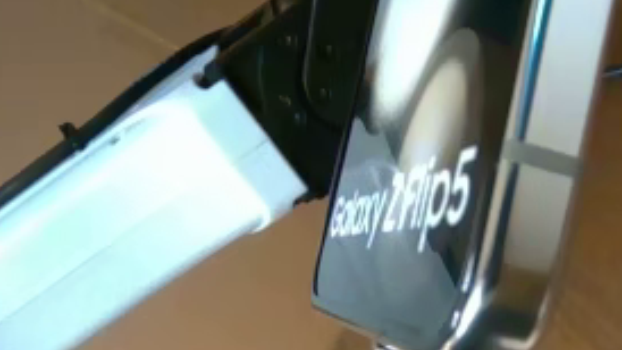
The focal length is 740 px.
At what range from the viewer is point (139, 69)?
80.1cm

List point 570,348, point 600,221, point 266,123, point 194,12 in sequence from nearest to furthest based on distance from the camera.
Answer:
point 266,123 → point 570,348 → point 600,221 → point 194,12

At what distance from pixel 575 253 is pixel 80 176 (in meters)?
0.429

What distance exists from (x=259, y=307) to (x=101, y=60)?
336 mm

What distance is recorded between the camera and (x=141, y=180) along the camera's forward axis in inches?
9.81

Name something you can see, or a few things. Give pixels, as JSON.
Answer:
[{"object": "phone", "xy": [457, 128]}]

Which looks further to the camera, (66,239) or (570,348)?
(570,348)

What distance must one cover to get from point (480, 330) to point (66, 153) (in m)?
0.221

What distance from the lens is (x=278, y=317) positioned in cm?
90.9

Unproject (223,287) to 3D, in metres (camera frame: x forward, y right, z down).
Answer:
(0.896, -0.102, 0.136)

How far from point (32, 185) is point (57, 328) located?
0.051 metres

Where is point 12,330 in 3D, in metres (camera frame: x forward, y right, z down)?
(0.266, -0.103, 0.054)

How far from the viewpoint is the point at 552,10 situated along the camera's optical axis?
60 mm

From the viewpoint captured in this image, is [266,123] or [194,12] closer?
[266,123]

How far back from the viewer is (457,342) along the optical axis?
0.064 meters

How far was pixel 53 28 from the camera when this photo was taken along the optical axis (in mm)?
787

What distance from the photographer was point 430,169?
2.98 inches

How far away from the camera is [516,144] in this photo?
5.8 centimetres
